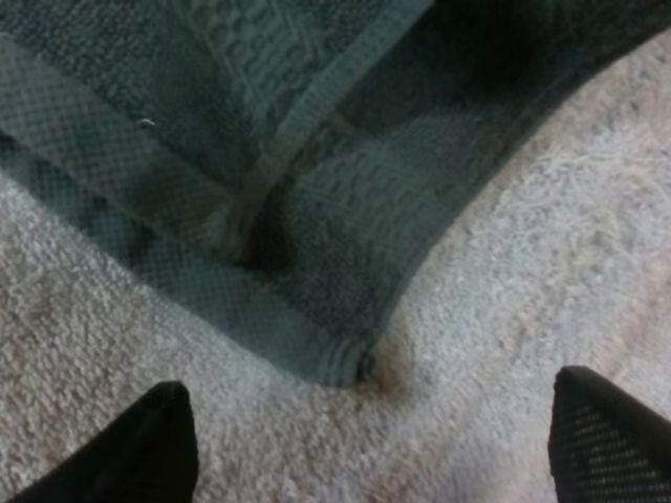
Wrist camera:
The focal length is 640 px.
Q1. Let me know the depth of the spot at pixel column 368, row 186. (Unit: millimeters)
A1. 180

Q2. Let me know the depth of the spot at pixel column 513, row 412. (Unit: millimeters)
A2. 187

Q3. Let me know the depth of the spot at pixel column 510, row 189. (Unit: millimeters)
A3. 199

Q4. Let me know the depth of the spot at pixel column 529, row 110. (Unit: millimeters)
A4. 198

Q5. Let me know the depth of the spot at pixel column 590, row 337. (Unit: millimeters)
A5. 198

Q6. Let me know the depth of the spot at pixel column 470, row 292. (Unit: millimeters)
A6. 189

